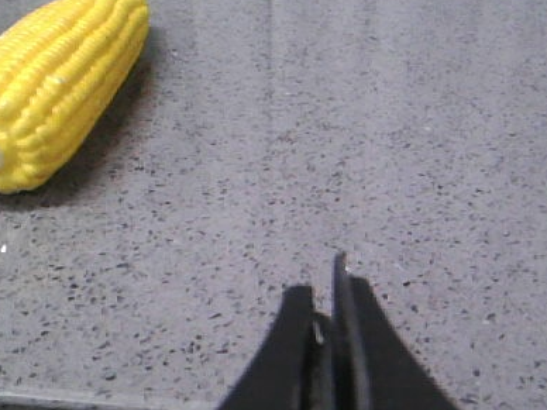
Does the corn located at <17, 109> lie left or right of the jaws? left
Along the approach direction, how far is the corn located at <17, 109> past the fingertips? 132 mm
